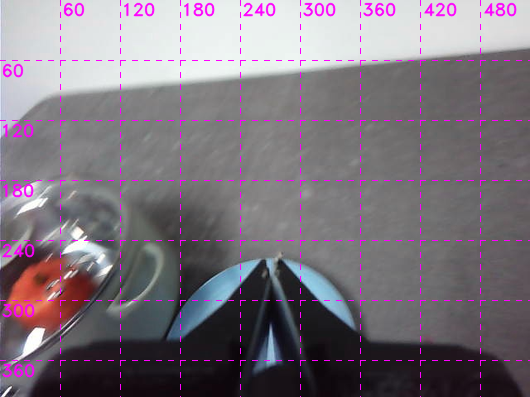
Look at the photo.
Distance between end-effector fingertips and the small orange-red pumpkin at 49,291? The separation between the fingertips and the small orange-red pumpkin at 49,291 measures 13.4 inches.
